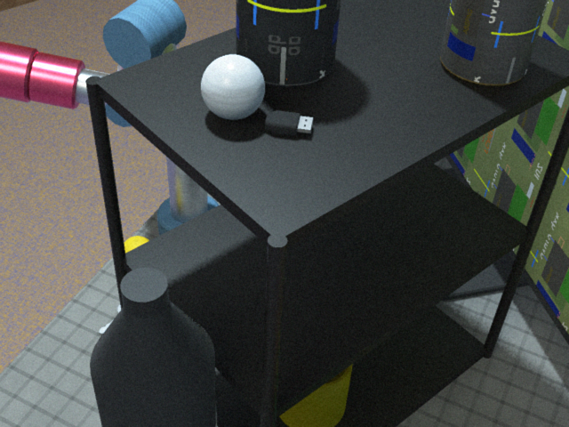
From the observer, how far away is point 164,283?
497 mm

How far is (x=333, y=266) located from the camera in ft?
2.224

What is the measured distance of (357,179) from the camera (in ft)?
1.590

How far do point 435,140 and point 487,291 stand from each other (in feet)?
1.463

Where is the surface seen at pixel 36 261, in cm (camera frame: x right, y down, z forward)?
(-70.2, 13.5, 218.7)

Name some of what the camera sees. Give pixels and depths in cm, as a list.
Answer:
- plug (287, 123): 50.9 cm

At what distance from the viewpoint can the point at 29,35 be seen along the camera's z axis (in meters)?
3.081

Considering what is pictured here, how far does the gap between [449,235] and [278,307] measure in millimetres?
288

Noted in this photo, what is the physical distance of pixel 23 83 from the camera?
1003 millimetres

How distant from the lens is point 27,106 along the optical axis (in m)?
2.729

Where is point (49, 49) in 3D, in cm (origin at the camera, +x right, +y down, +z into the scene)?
(-91.8, -64.0, 301.0)

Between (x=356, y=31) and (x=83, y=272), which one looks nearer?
(x=356, y=31)

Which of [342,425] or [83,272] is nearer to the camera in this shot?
[342,425]

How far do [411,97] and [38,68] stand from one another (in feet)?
2.035

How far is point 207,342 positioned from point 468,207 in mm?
317

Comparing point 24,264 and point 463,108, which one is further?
point 24,264

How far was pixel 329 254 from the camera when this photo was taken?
0.688 metres

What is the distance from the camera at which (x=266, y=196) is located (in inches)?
18.47
